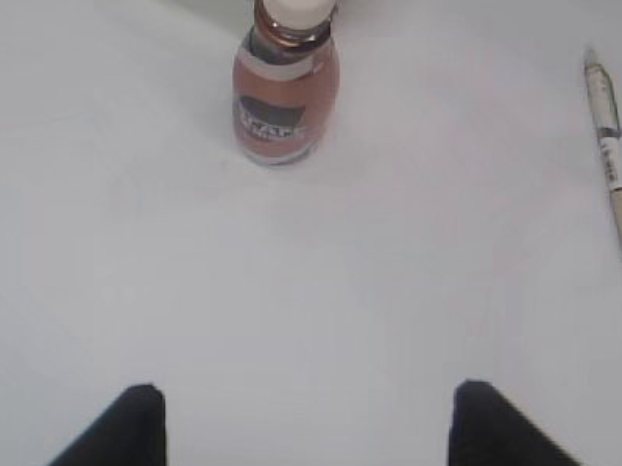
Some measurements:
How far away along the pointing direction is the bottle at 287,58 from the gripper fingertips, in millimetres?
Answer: 259 mm
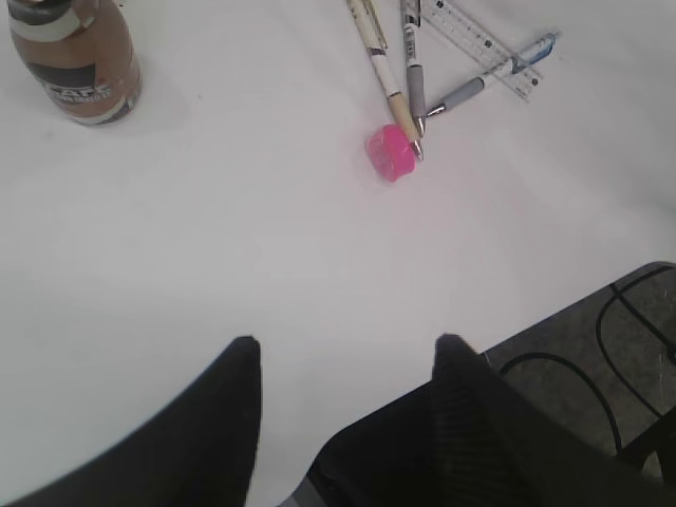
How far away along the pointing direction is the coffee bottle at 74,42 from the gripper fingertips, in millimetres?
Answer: 167 mm
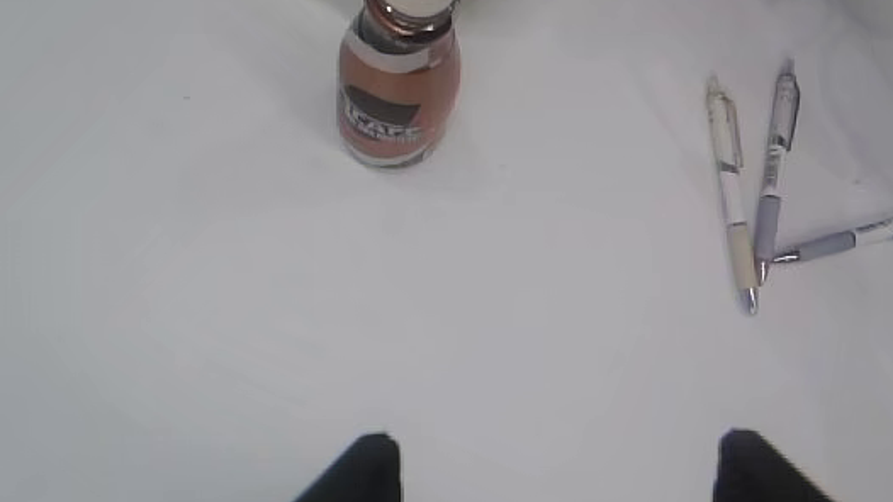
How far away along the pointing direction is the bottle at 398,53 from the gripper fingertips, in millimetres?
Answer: 255 mm
